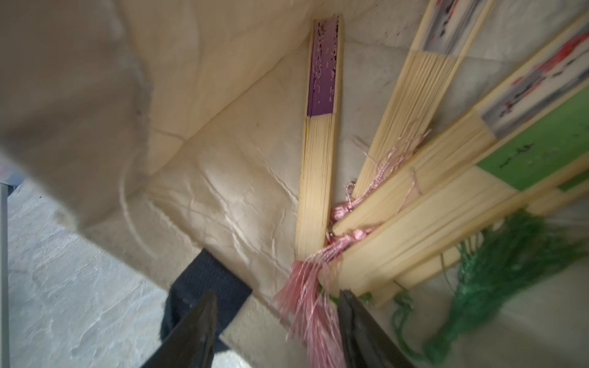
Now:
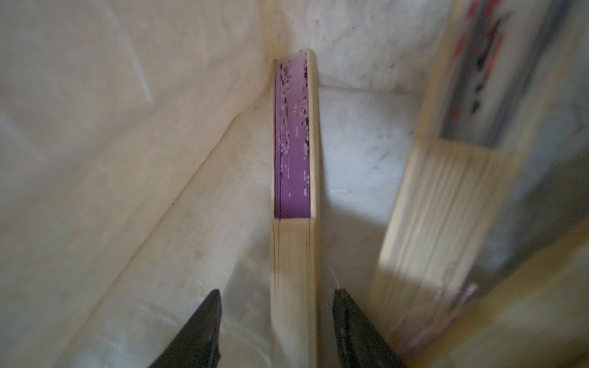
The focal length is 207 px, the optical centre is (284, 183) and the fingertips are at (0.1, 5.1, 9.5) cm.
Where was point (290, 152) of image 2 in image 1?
[321, 77]
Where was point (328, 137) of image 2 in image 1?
[348, 73]
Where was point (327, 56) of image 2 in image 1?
[355, 23]
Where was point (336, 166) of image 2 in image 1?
[351, 91]
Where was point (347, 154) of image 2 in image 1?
[360, 83]
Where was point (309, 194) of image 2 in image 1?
[332, 100]
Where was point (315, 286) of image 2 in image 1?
[332, 154]
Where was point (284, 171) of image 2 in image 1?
[316, 88]
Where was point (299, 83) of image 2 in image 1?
[331, 35]
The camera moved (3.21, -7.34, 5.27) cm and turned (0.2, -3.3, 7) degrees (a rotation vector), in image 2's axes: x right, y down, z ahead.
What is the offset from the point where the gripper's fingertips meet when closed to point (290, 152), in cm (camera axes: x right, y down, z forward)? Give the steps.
In image 1: (321, 77)
Lens distortion: small, but non-square pixels can throw off triangulation
Depth ≈ 12.8 cm
Right of the camera = (x − centre x) × depth ÷ focal length = (290 − 284) × 12.8 ÷ 207 = 0.4 cm
Down from the camera = (y − centre y) × depth ÷ focal length = (152 − 183) × 12.8 ÷ 207 = -1.9 cm
From the fingertips = (right, down, depth) − fingertips = (0.4, -1.9, 12.8) − (0.1, 5.1, 9.5) = (0.3, -7.0, 3.3) cm
Between the fingers? no
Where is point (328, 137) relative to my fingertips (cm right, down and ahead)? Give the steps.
In image 1: (348, 73)
Lens distortion: small, but non-square pixels can throw off triangulation
Depth ≈ 13.5 cm
Right of the camera ≈ 2.9 cm
Down from the camera ≈ -2.8 cm
From the fingertips = (right, down, depth) − fingertips = (2.9, -2.8, 13.5) − (0.1, 5.1, 9.5) = (2.8, -7.9, 4.0) cm
Between the fingers? no
